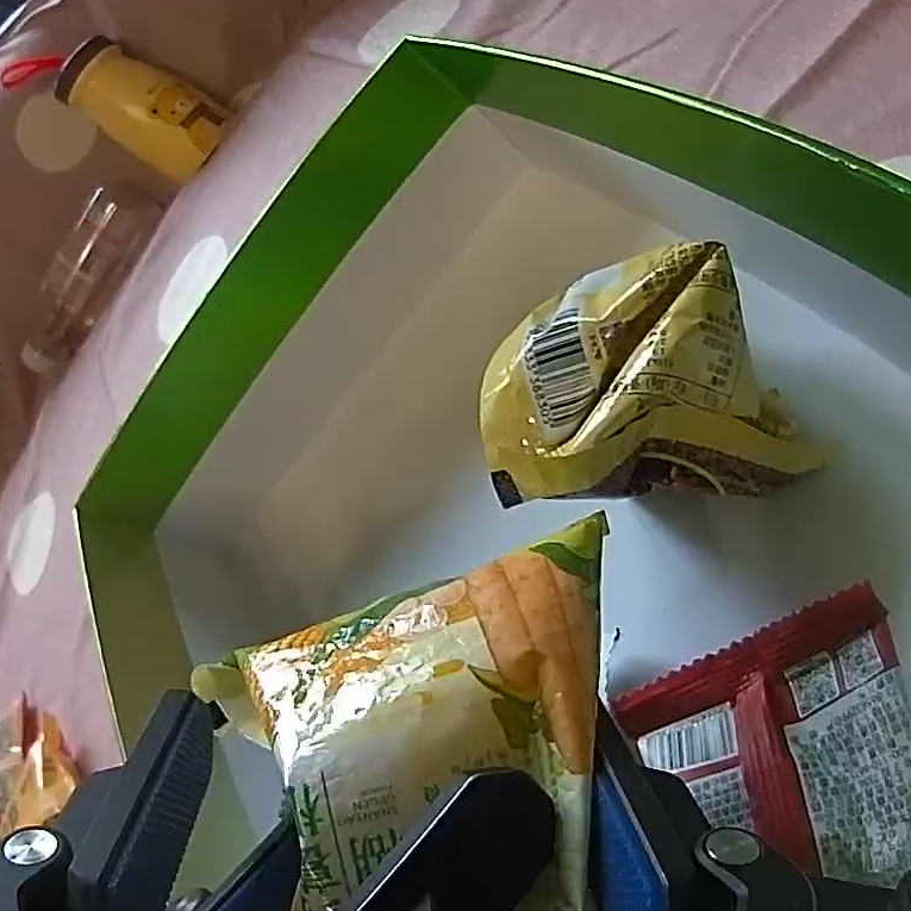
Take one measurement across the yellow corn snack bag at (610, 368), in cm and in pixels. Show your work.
Real span ≈ 4.8 cm
Edges: (570, 287), (667, 484)
Apparent span = √((667 - 570)² + (484 - 287)²) = 220 px
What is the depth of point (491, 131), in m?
0.23
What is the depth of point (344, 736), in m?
0.10
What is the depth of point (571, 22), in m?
0.26
